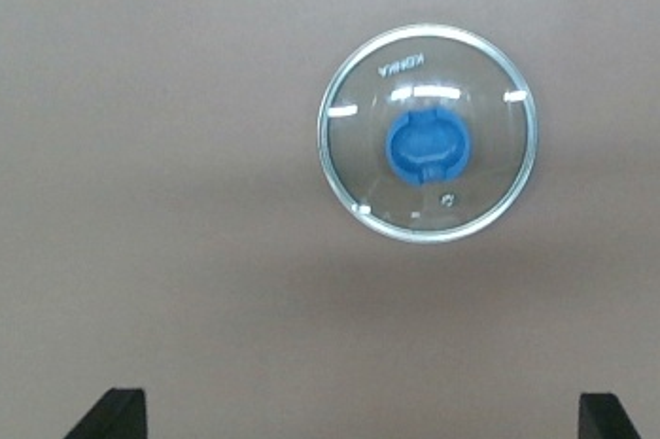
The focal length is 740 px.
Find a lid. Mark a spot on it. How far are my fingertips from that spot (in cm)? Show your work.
Where the fingertips would meet: at (366, 406), depth ≈ 16.4 cm
Lid: at (426, 135), depth ≈ 54.4 cm
Forward = object depth - fingertip depth = 54.4 - 16.4 = 38.0 cm
Right of the fingertips ≈ 2.1 cm
Down from the fingertips ≈ -5.8 cm
Total distance = √(forward² + right² + down²) = √(38.0² + 2.1² + (-5.8)²) = 38.5 cm
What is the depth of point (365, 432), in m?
0.620
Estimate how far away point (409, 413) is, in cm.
61.7
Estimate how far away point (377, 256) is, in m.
0.600
